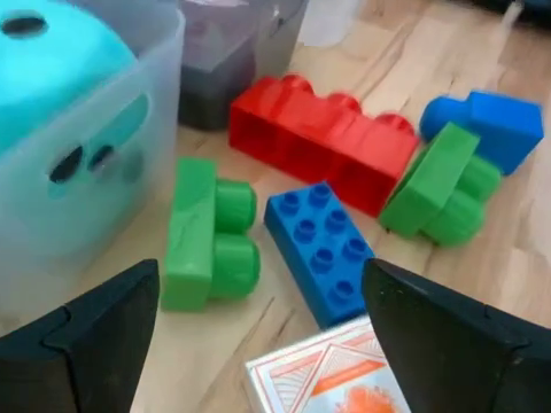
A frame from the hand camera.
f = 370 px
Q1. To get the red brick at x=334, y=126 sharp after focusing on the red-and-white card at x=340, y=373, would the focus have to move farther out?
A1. Yes

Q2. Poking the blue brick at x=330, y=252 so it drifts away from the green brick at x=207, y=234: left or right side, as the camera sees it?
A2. Left

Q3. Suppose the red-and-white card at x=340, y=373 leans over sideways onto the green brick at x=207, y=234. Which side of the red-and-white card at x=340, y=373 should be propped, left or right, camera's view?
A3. Left

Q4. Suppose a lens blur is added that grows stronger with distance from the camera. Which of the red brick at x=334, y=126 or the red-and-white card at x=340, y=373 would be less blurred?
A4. The red-and-white card

